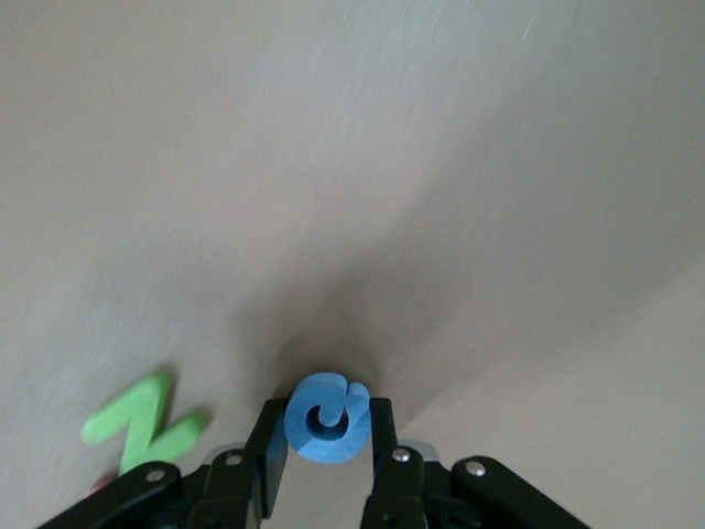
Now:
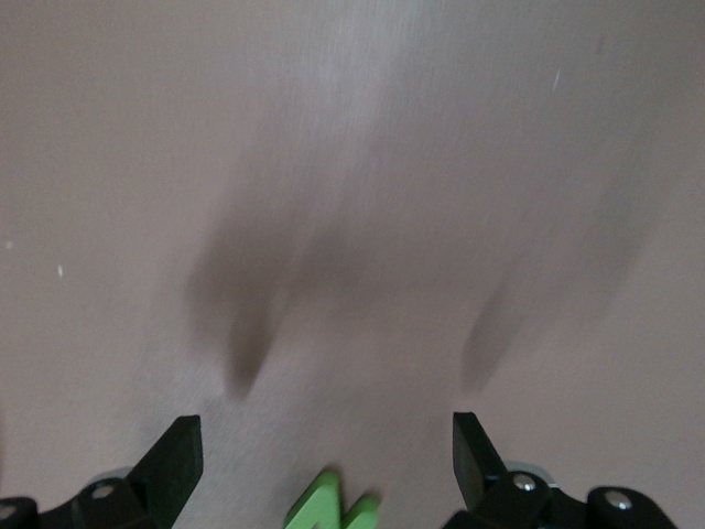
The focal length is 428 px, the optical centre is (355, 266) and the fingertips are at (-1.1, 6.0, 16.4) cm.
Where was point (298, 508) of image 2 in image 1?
[115, 400]
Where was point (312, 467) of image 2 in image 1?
[146, 360]
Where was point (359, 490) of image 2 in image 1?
[191, 402]
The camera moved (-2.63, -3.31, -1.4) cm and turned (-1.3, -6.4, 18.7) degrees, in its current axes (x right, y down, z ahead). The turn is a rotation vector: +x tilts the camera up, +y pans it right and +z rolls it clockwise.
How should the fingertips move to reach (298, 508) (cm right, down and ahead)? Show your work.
In image 1: (115, 400)
Lens distortion: small
With the camera's turn undone = (115, 400) rotated by (1.3, 6.4, -18.7) degrees = (225, 442)
Parallax in x = 225 − 298 = -73 px
Pixels from centre = 225 − 355 = -130 px
Depth = (focal length × move right − pixels from centre × move ahead) / parallax = (428 × (-2.63) − (-130) × (-1.4)) / (-73) = (-1125.64 − 182) / (-73) = -1307.64 / (-73) = 17.9 cm
Right of the camera = (x − centre x) × depth / focal length = (298 − 355) × 17.9 / 428 = -2.4 cm
Down from the camera = (y − centre y) × depth / focal length = (508 − 266) × 17.9 / 428 = 10.1 cm
From the fingertips = (right, down, depth) − fingertips = (-2.4, 10.1, 17.9) − (-1.1, 6.0, 16.4) = (-1.3, 4.1, 1.5) cm
Between the fingers? no
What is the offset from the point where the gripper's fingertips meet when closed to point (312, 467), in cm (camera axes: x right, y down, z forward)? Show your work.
In image 1: (146, 360)
Lens distortion: small
With the camera's turn undone = (146, 360) rotated by (1.3, 6.4, -18.7) degrees = (240, 398)
Parallax in x = 240 − 312 = -72 px
Pixels from centre = 240 − 355 = -115 px
Depth = (focal length × move right − pixels from centre × move ahead) / parallax = (428 × (-2.63) − (-115) × (-1.4)) / (-72) = (-1125.64 − 161) / (-72) = -1286.64 / (-72) = 17.9 cm
Right of the camera = (x − centre x) × depth / focal length = (312 − 355) × 17.9 / 428 = -1.8 cm
Down from the camera = (y − centre y) × depth / focal length = (467 − 266) × 17.9 / 428 = 8.4 cm
From the fingertips = (right, down, depth) − fingertips = (-1.8, 8.4, 17.9) − (-1.1, 6.0, 16.4) = (-0.7, 2.4, 1.5) cm
Between the fingers? no
